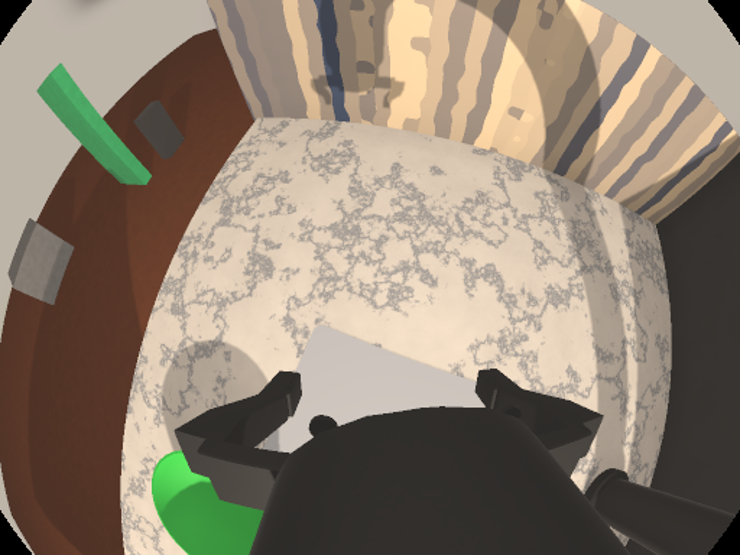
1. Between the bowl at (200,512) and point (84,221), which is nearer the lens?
The bowl at (200,512)
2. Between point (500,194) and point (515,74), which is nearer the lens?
Point (515,74)
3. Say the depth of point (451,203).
13.6 inches
